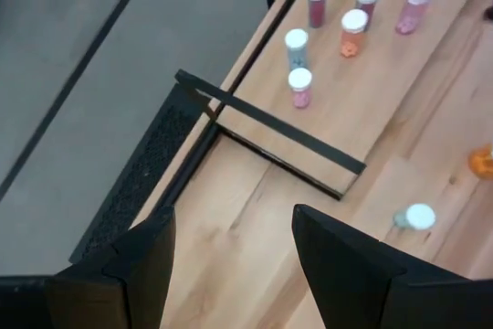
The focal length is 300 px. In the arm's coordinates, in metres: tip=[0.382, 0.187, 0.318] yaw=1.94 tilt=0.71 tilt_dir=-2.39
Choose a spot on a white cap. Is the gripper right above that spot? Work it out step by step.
White cap: pixel (354, 19)
Going straight down, the gripper lands at: (287, 248)
Error right in the picture ≈ 0.102 m
Error up in the picture ≈ 0.249 m
Picture right, in the arm's axes = (cos(yaw), sin(yaw)) = (cos(1.94), sin(1.94)) = (-0.361, 0.933)
Picture up, in the arm's axes = (-sin(yaw), cos(yaw)) = (-0.933, -0.361)
Move = error right × picture right + error up × picture up = 0.102 × (-0.361, 0.933) + 0.249 × (-0.933, -0.361) = (-0.269, 0.005) m
Target = tip + move = (0.382, 0.187) + (-0.269, 0.005) = (0.113, 0.192) m
Length of the move = √((-0.269)² + 0.005²) = 0.269 m
Lined up (within 0.02 m)? 0.269 ≥ 0.02, so no
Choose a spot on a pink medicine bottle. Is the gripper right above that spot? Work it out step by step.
Pink medicine bottle: pixel (299, 76)
Going straight down, the gripper lands at: (287, 248)
Error right in the picture ≈ 0.036 m
Error up in the picture ≈ 0.189 m
Picture right, in the arm's axes = (cos(yaw), sin(yaw)) = (cos(1.94), sin(1.94)) = (-0.361, 0.933)
Picture up, in the arm's axes = (-sin(yaw), cos(yaw)) = (-0.933, -0.361)
Move = error right × picture right + error up × picture up = 0.036 × (-0.361, 0.933) + 0.189 × (-0.933, -0.361) = (-0.189, -0.035) m
Target = tip + move = (0.382, 0.187) + (-0.189, -0.035) = (0.193, 0.152) m
Length of the move = √((-0.189)² + (-0.035)²) = 0.192 m
Lined up (within 0.02 m)? 0.192 ≥ 0.02, so no
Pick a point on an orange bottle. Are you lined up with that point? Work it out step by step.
Orange bottle: pixel (482, 156)
Going straight down, the gripper lands at: (287, 248)
Error right in the picture ≈ 0.230 m
Error up in the picture ≈ 0.100 m
Picture right, in the arm's axes = (cos(yaw), sin(yaw)) = (cos(1.94), sin(1.94)) = (-0.361, 0.933)
Picture up, in the arm's axes = (-sin(yaw), cos(yaw)) = (-0.933, -0.361)
Move = error right × picture right + error up × picture up = 0.230 × (-0.361, 0.933) + 0.100 × (-0.933, -0.361) = (-0.176, 0.178) m
Target = tip + move = (0.382, 0.187) + (-0.176, 0.178) = (0.206, 0.365) m
Length of the move = √((-0.176)² + 0.178²) = 0.250 m
Lined up (within 0.02 m)? 0.250 ≥ 0.02, so no
